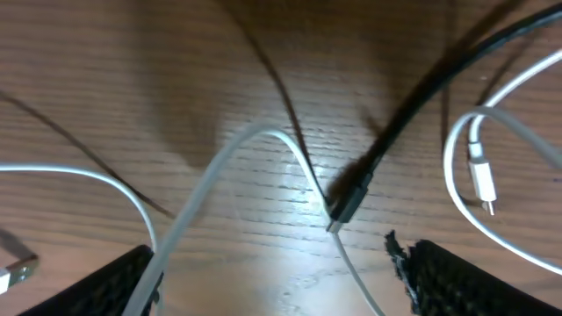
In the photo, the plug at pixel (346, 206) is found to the right of the gripper.
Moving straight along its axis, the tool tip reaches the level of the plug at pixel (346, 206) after 3 centimeters.
